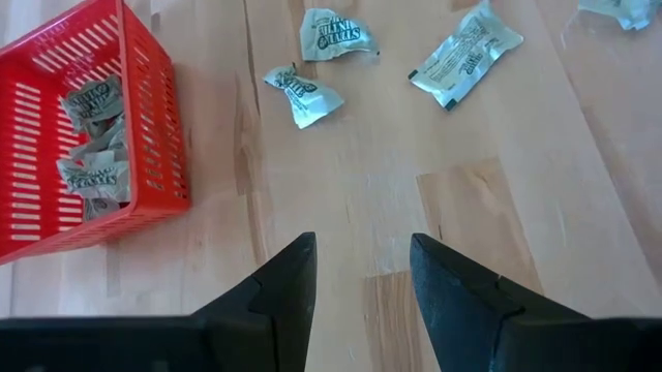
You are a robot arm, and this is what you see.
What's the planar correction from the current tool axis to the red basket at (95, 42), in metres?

0.178 metres to the left, 0.073 metres up

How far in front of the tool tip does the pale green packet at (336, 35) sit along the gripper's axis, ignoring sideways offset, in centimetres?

12.9 centimetres

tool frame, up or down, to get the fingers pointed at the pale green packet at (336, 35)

up

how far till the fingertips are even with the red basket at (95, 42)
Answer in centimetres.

15.6 centimetres

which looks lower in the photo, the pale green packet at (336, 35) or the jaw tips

the jaw tips

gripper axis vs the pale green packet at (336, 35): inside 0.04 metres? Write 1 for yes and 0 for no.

0

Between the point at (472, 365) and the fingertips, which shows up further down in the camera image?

the point at (472, 365)

